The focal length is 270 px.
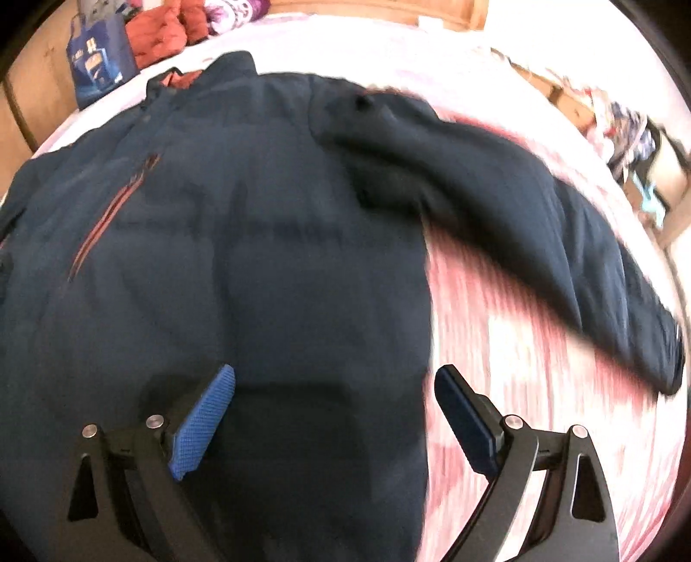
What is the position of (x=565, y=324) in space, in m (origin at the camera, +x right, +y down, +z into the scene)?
(0.179, 0.025, 0.151)

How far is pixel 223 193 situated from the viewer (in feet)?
0.498

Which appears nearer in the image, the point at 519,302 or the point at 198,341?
the point at 198,341

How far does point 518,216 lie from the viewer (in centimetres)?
13.4

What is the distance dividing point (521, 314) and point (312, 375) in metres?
0.145

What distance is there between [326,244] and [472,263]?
0.100 m

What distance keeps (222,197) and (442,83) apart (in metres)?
0.485

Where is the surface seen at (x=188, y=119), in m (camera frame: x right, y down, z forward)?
(-0.152, -0.175, 0.193)

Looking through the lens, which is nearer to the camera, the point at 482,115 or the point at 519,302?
the point at 519,302

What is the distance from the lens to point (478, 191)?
0.139 metres

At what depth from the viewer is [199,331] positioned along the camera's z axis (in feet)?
0.393

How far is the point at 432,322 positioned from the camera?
141mm

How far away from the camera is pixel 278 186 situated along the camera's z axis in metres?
0.156

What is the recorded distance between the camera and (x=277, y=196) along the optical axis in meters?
0.153

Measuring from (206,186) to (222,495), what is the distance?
0.180m

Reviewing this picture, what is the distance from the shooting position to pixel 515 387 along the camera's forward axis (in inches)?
5.16

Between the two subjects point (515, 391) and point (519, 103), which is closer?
point (515, 391)

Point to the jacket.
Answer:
(237,259)
